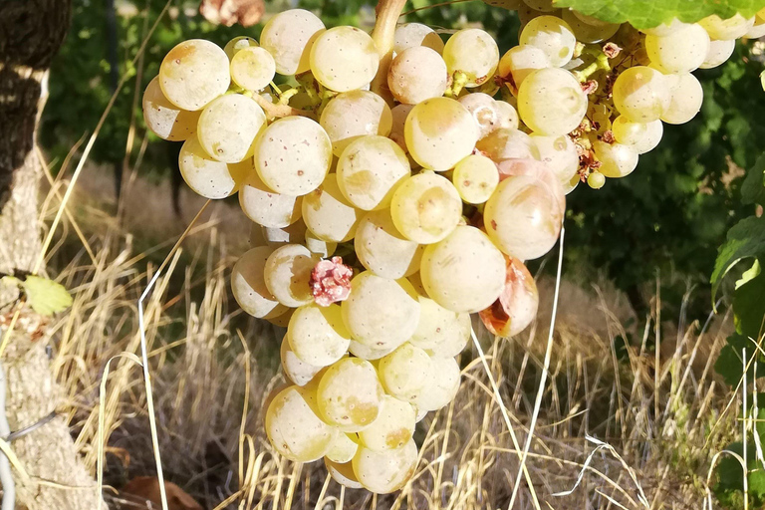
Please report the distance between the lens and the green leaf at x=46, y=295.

About 31cm.

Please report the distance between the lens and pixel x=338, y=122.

About 21cm.

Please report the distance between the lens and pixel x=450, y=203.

About 20cm.

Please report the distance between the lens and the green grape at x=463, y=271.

About 19cm.

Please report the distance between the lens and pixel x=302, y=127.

About 20cm.

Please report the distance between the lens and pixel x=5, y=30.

About 31cm.

